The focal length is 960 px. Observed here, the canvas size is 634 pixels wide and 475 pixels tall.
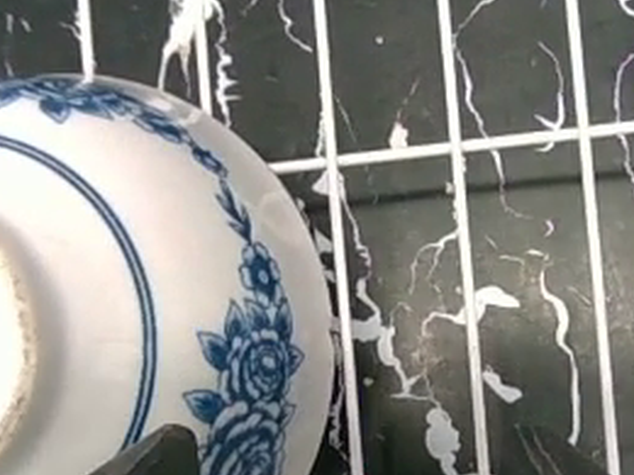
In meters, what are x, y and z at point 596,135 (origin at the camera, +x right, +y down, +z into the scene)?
(0.069, -0.025, 0.236)

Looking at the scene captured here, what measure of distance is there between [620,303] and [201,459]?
11.8cm

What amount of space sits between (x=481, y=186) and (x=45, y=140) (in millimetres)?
115

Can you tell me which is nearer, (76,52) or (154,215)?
(154,215)

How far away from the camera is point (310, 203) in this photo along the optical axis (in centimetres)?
24.9

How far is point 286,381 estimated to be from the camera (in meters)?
0.181

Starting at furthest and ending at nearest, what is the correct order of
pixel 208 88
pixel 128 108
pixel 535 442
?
1. pixel 208 88
2. pixel 128 108
3. pixel 535 442

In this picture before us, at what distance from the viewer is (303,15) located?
25.6 centimetres

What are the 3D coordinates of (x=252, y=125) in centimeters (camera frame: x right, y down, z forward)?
(-1.6, -2.8, 25.5)

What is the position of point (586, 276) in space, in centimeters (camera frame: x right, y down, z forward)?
(6.7, 1.0, 23.3)

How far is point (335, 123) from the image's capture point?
0.251 m

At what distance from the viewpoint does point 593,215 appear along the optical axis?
0.232 metres

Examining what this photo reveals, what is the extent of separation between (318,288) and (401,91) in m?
0.073

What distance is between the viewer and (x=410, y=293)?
0.241 metres

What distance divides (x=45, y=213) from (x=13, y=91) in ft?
0.099

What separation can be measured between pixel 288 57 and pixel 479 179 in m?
0.059

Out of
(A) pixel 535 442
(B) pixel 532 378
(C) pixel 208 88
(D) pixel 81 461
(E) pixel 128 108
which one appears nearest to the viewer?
(A) pixel 535 442

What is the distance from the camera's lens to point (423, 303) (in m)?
0.240

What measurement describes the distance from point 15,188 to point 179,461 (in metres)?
0.052

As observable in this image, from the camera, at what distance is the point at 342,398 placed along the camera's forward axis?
0.793 feet

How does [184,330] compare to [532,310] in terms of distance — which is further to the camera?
[532,310]

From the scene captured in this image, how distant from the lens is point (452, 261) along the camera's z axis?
24.0cm

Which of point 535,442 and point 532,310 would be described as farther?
point 532,310
